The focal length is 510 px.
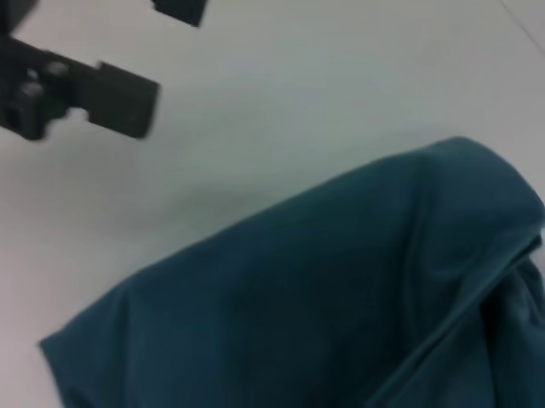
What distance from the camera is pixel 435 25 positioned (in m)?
0.393

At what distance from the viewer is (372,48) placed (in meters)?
0.372

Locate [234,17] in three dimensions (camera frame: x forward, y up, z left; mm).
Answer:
(356, 130, 29)

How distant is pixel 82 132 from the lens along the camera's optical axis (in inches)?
11.88

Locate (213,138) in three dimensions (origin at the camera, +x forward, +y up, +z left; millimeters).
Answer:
(316, 42, 39)

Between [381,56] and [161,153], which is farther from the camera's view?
[381,56]

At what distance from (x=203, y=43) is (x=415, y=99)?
0.492 ft

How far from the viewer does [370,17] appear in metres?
0.382

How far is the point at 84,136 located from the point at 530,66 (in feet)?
1.067

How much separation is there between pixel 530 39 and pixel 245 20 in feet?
0.742

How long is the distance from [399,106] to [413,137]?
0.082 ft

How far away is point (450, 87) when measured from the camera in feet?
1.221

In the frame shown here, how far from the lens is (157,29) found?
0.342 m

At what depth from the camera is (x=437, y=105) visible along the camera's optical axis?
36.2 centimetres

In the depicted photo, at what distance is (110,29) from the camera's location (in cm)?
33.5

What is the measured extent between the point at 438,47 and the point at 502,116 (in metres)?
0.070

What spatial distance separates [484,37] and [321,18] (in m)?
0.131

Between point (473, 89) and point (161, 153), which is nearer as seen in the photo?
point (161, 153)

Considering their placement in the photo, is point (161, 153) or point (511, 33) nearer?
point (161, 153)

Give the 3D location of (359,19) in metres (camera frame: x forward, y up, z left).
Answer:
(0.379, 0.137, -0.060)

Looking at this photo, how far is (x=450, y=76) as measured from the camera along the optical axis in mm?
377
